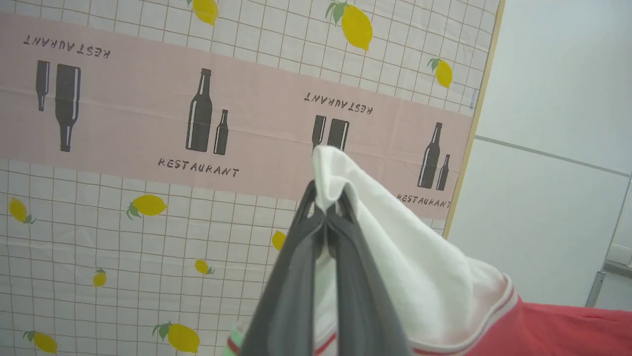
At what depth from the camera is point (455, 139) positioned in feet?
2.19

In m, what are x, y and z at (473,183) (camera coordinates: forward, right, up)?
(0.820, 0.546, -0.048)

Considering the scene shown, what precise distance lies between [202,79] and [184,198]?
0.912ft

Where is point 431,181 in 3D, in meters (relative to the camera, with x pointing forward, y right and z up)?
(0.671, 0.326, -0.035)

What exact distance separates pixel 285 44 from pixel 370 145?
315 mm

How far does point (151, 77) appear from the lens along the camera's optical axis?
0.52 metres

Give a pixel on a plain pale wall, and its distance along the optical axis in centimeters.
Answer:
(553, 99), 73.4 centimeters

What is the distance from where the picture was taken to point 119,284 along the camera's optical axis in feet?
1.93

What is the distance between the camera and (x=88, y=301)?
0.59m

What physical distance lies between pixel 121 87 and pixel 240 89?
25.4 centimetres

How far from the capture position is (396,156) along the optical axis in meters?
0.64

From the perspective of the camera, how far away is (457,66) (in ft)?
2.08

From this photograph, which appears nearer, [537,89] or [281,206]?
[281,206]

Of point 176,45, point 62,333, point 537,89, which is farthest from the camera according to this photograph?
point 537,89

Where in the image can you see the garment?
[419, 282]

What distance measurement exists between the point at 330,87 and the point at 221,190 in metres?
0.36

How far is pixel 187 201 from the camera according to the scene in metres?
0.58

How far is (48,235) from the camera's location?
546 mm

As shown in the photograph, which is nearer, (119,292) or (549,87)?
(119,292)
